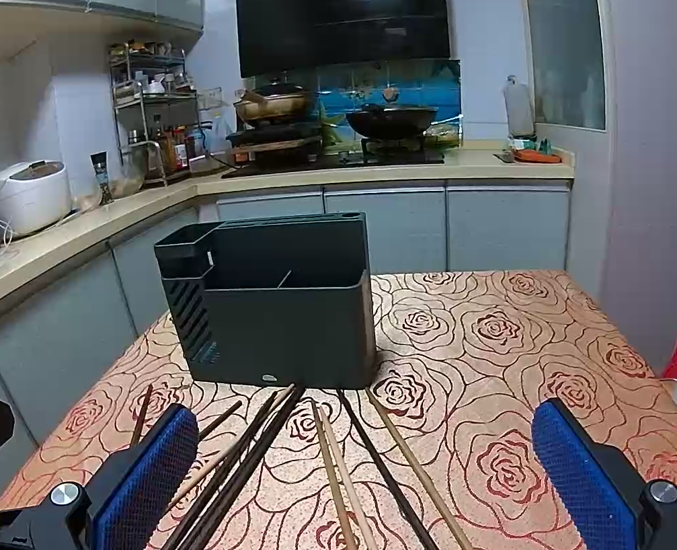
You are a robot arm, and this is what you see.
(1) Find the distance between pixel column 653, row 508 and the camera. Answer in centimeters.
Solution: 5.2 cm
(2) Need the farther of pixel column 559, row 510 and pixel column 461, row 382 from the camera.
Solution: pixel column 461, row 382
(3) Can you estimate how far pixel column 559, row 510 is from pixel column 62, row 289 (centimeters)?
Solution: 94.9 cm
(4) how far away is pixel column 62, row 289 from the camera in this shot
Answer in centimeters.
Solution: 76.8 cm
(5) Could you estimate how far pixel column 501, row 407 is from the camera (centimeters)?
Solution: 35.2 cm
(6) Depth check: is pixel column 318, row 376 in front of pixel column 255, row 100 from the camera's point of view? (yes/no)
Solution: yes
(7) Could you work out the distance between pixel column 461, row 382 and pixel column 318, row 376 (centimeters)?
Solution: 14.6 cm
